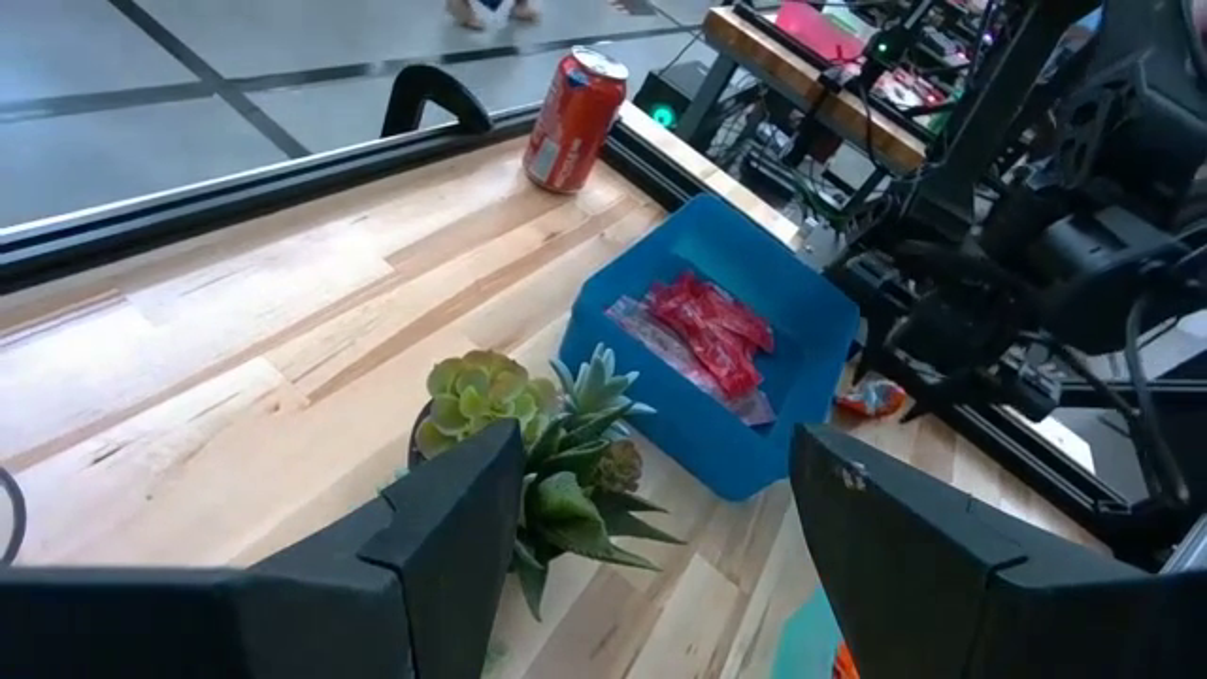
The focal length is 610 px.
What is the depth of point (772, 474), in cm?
39.0
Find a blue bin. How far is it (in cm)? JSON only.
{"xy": [710, 242], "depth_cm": 59.7}
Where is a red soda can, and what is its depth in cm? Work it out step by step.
Pixel: (585, 97)
Opposite edges: (545, 188), (602, 54)
Size in pixels = sqrt((602 - 545)^2 + (188 - 54)^2) = 146 px
Actual size: about 12.8 cm
Distance from the camera = focal length * actual size / size in pixels = 610 * 12.8 / 146 = 53.5 cm
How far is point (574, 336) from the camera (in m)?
0.414
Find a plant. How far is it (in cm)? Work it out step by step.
Pixel: (483, 389)
Opposite edges: (430, 407), (555, 390)
Size in pixels = sqrt((555 - 430)^2 + (407 - 390)^2) = 126 px
Actual size: about 6.2 cm
Distance from the camera = focal length * actual size / size in pixels = 610 * 6.2 / 126 = 30.0 cm
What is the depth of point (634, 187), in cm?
67.4
